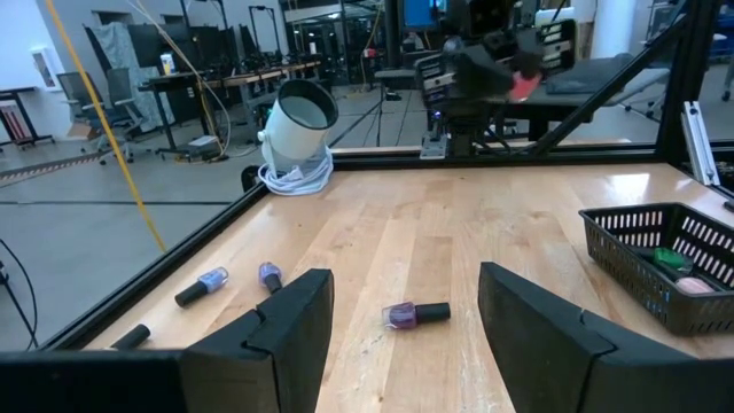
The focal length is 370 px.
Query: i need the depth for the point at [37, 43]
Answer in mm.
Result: 4284 millimetres.
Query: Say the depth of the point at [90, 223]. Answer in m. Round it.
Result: 2.75 metres.
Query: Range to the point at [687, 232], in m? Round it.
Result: 0.39 metres.
